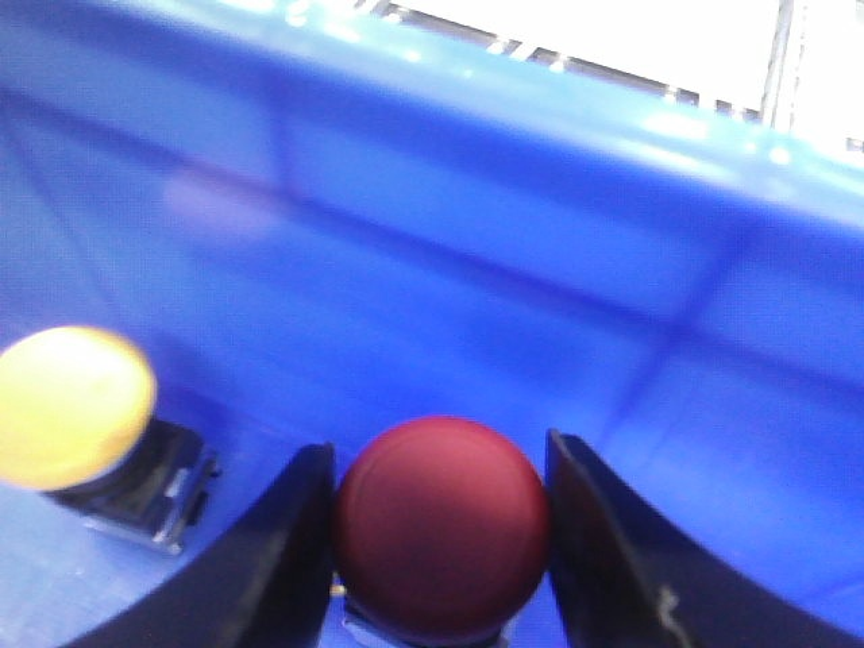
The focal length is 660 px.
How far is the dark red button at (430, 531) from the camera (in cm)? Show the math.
Real span ~ 3.2 cm
Edge pixels: (332, 531), (547, 531)
Span in pixels = 547 - 332 = 215 px
Depth = focal length * real span / span in pixels = 660 * 3.2 / 215 = 9.8 cm
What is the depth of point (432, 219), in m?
0.109
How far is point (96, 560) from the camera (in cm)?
19.9
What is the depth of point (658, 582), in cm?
7.1
